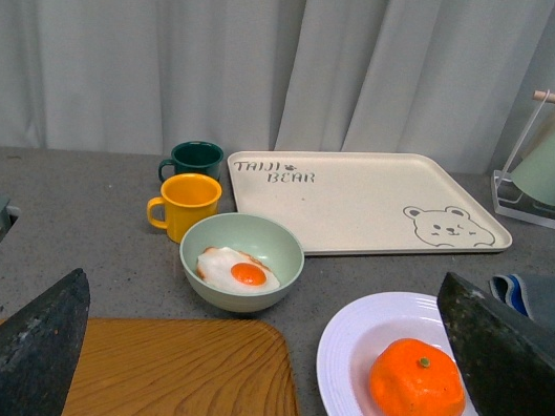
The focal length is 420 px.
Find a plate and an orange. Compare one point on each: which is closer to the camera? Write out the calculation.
Plate: pixel (344, 202), depth ≈ 64.9 cm
Orange: pixel (417, 390), depth ≈ 32.9 cm
Depths: 32.9 < 64.9
Closer: orange
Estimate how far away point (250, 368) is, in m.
0.386
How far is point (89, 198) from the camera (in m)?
0.632
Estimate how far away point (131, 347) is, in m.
0.396
